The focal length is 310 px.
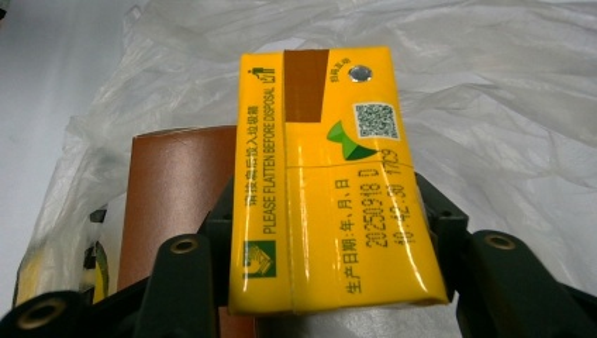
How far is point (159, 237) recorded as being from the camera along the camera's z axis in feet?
0.374

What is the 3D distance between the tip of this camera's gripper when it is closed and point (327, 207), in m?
0.040

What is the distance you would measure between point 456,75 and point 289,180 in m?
0.077

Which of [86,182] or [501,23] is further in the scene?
[86,182]

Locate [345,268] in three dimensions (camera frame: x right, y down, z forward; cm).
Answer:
(1.0, 2.2, 6.7)

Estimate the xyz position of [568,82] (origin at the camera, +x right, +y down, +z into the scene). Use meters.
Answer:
(0.081, -0.026, 0.091)

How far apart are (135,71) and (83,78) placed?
7.9 cm

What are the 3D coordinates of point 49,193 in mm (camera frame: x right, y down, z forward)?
(-144, 14, 176)

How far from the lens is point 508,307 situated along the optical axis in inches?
1.99

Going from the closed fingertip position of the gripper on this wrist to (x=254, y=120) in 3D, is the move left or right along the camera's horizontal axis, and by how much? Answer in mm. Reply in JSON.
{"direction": "left", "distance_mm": 21}

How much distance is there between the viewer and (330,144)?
0.079 meters

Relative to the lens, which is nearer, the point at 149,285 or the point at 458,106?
the point at 149,285

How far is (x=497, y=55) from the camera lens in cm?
9.8

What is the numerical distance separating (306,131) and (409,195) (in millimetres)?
30

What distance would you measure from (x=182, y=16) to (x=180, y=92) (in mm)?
33

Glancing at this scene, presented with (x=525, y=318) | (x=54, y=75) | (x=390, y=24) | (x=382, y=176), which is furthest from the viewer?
(x=54, y=75)

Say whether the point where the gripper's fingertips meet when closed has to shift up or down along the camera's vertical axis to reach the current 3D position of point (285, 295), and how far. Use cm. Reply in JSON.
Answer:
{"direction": "down", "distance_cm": 2.0}

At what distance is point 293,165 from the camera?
0.254ft

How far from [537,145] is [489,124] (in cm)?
2.1

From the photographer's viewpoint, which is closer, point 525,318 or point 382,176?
point 525,318

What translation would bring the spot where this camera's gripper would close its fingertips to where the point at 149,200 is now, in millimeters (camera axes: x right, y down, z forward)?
(-67, 6, 7)

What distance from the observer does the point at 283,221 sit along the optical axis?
72mm

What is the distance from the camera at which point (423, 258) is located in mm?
67

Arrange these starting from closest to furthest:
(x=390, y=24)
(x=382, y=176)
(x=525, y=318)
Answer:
(x=525, y=318) < (x=382, y=176) < (x=390, y=24)

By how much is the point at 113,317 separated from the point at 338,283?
47mm

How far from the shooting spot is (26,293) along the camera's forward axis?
0.136 m

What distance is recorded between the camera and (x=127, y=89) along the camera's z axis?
6.16 inches
